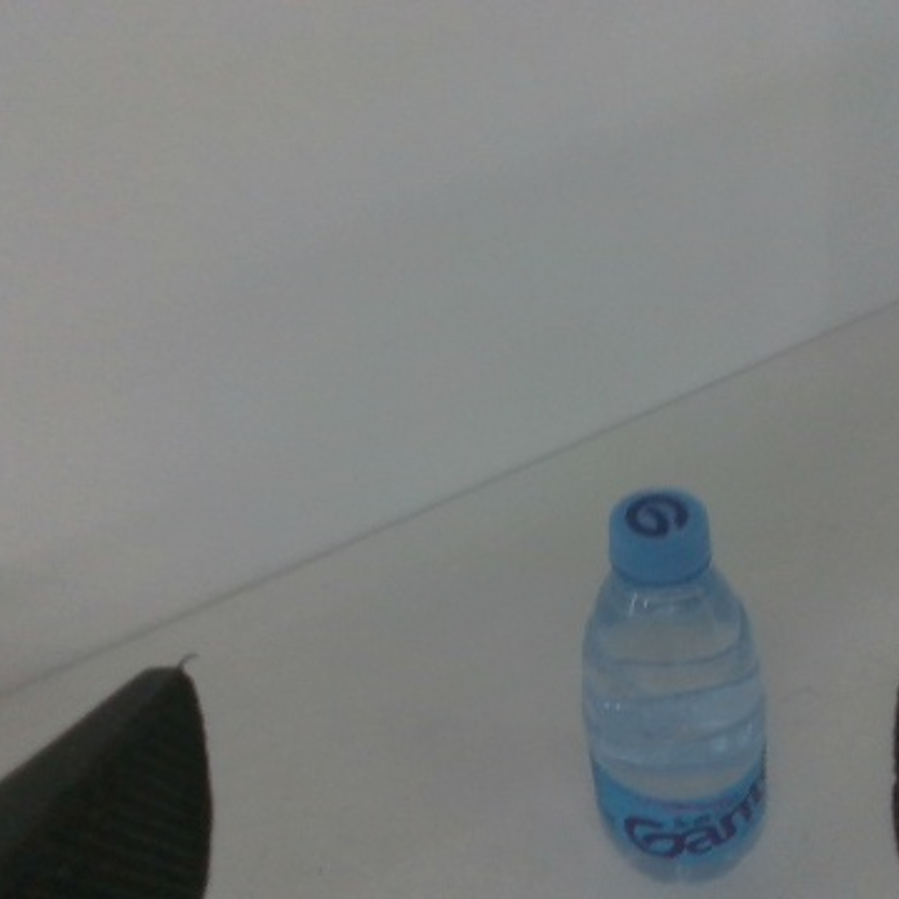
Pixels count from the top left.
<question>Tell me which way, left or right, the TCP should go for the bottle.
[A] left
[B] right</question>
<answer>[B] right</answer>
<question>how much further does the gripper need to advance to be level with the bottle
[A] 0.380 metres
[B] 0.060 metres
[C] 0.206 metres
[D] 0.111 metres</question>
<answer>[C] 0.206 metres</answer>
